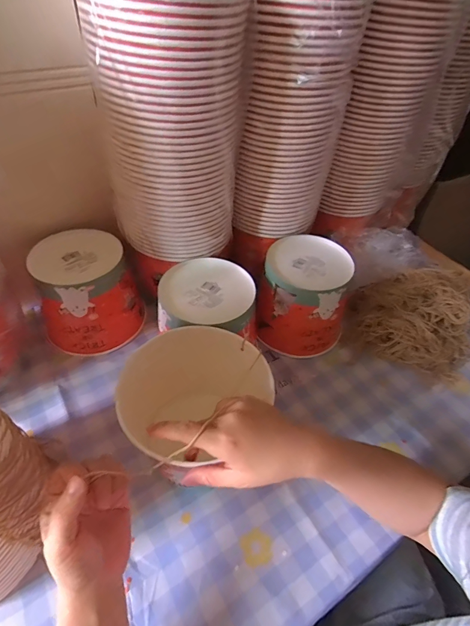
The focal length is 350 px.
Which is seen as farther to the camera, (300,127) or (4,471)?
(300,127)

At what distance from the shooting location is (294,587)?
371 millimetres

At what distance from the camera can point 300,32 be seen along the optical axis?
368 millimetres

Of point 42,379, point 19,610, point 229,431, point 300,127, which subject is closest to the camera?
point 229,431

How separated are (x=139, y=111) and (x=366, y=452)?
1.369 feet

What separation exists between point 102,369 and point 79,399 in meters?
0.055

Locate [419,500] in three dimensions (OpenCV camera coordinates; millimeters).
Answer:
(187, 189, 354)

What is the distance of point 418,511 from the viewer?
355 millimetres

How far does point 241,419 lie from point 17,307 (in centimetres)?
35.4

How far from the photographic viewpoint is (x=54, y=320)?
51.1 centimetres

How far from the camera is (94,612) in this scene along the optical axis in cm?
27.1

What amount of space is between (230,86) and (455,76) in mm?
460

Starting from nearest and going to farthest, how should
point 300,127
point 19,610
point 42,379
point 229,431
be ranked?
point 229,431
point 19,610
point 300,127
point 42,379

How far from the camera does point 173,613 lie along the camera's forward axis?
0.346 metres

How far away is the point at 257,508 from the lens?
1.382ft

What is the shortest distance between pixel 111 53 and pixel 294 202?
295 millimetres

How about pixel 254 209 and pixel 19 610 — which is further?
pixel 254 209

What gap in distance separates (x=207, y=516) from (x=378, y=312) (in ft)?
1.344

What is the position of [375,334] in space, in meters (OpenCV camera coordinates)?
(0.233, 0.035, 0.580)

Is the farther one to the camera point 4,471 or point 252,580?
point 252,580

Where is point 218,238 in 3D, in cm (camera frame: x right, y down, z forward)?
(-2.4, -11.0, 51.2)

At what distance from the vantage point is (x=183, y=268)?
495mm

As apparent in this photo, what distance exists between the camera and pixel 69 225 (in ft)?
1.778
